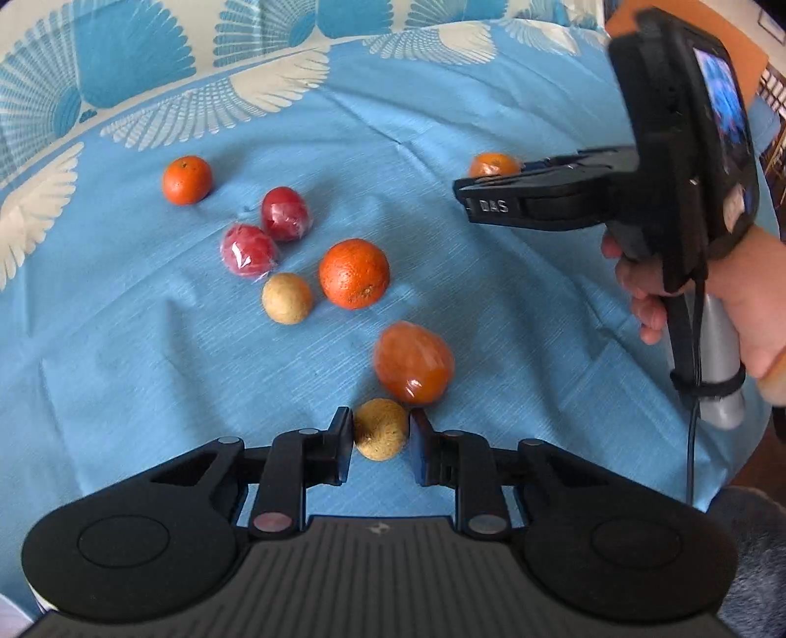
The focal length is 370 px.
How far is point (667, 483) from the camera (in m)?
0.151
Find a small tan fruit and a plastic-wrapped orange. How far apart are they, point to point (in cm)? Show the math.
Small tan fruit: pixel (380, 430), depth ≈ 14.1 cm
Plastic-wrapped orange: pixel (414, 364), depth ≈ 16.0 cm
Difference in the image plane ≈ 2.8 cm
Depth difference = 16.0 - 14.1 = 1.9 cm
Straight-line distance = √(difference in the image plane² + depth difference²) = √(2.8² + 1.9²) = 3.4 cm
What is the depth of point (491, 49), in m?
0.410
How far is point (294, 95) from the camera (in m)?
0.298
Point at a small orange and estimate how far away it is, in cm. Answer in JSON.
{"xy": [186, 178], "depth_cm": 20.9}
